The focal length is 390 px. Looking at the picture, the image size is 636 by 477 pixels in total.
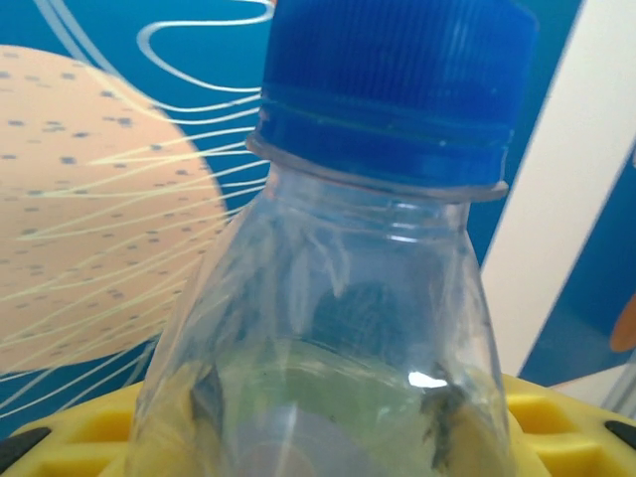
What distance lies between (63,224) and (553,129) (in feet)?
1.062

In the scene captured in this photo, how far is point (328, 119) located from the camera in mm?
73

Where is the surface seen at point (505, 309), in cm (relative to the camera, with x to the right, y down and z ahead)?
(17.8, 6.8, 37.0)

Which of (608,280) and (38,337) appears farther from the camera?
(608,280)

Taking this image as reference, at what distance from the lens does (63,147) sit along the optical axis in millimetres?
176

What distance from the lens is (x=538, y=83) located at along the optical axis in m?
0.263

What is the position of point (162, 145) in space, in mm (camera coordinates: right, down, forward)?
(-77, -45, 192)

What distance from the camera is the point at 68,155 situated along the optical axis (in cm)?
17.8

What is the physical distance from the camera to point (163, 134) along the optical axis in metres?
0.190

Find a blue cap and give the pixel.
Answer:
(393, 94)

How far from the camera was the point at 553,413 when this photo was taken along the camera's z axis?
2.57 inches

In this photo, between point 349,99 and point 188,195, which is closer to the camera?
point 349,99

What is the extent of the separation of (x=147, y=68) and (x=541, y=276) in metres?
0.367

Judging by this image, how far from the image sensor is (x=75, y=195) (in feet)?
0.613

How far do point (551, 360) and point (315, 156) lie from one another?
49.7cm

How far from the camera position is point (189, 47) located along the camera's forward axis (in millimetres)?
177

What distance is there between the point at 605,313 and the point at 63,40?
560mm

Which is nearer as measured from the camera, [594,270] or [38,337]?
[38,337]
